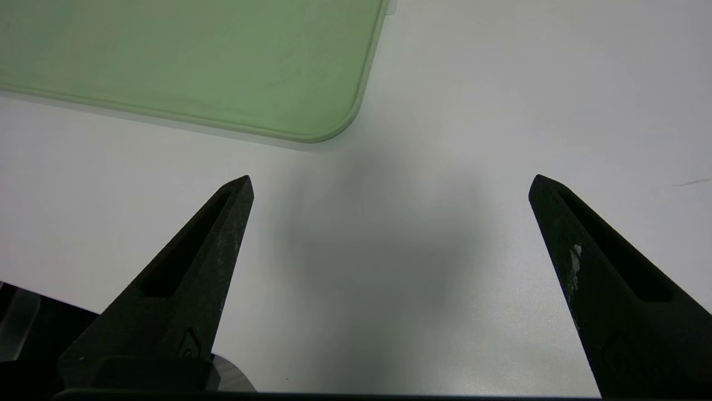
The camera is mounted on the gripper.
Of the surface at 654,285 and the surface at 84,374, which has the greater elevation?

The surface at 84,374

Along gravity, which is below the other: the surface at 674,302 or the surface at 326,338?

The surface at 326,338

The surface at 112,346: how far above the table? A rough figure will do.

16 cm

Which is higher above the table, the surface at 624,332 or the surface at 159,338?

The surface at 159,338

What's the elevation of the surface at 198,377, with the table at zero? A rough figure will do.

17 cm

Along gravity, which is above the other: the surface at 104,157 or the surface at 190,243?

The surface at 190,243

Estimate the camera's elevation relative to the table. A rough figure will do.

22 cm

